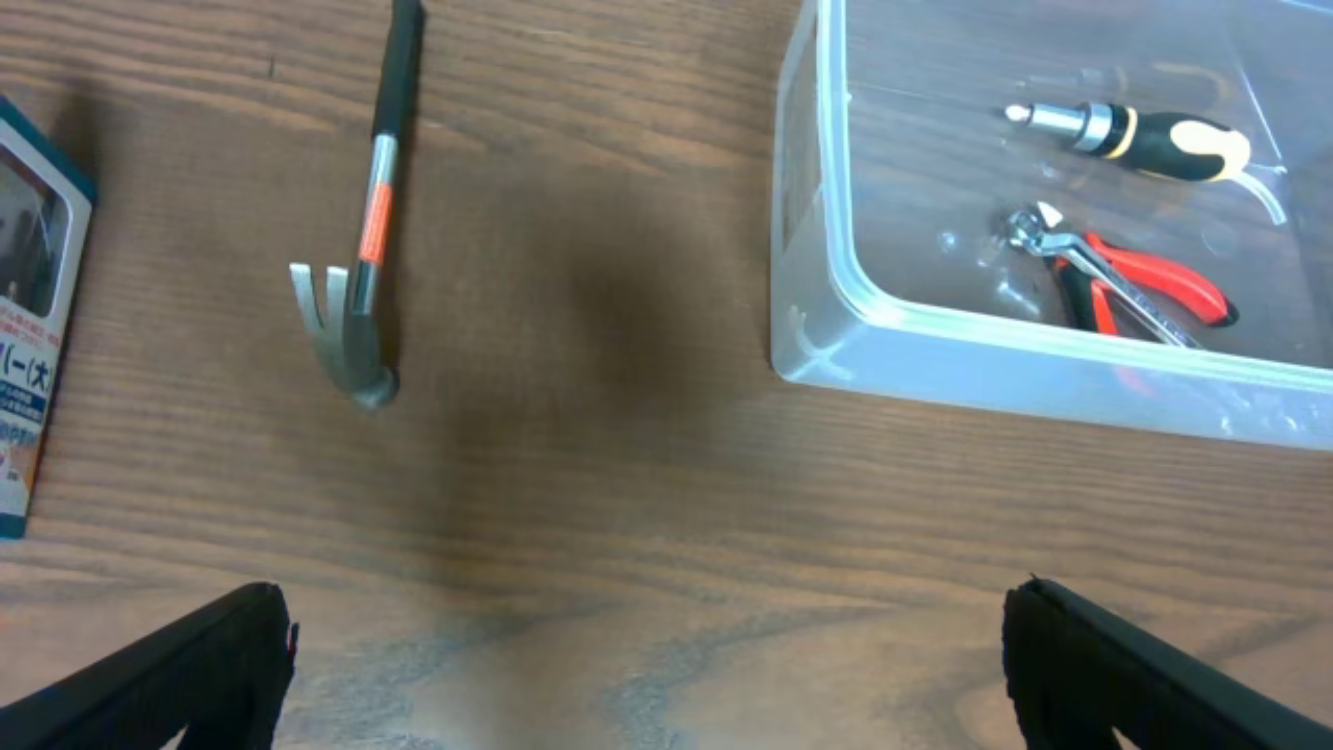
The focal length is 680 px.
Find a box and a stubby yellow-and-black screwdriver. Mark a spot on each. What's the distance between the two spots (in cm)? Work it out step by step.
Box: pixel (44, 186), depth: about 23.0 cm
Stubby yellow-and-black screwdriver: pixel (1169, 144), depth: about 32.9 cm
Gap across the image: about 46.3 cm
Depth gap = 32.9 - 23.0 = 9.9 cm
Straight-line distance = sqrt(gap across the image^2 + depth gap^2) = sqrt(46.3^2 + 9.9^2) = 47.3 cm
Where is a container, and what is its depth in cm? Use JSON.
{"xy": [919, 311], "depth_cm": 18.7}
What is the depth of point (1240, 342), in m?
0.328
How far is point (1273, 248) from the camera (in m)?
0.351
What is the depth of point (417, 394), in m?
0.254
